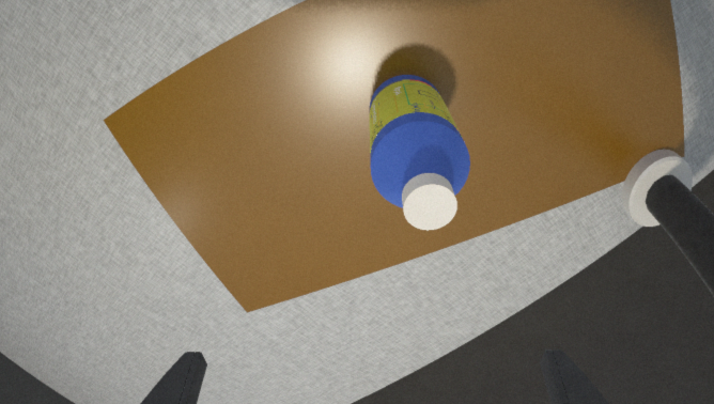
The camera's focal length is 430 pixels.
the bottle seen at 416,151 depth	24.8 centimeters
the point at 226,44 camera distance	33.6 centimeters
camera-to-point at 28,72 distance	33.9 centimeters
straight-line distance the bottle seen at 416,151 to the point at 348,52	13.8 centimeters
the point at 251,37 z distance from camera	33.3 centimeters
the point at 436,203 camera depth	23.2 centimeters
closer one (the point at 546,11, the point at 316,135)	the point at 546,11
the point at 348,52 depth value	34.0 centimeters
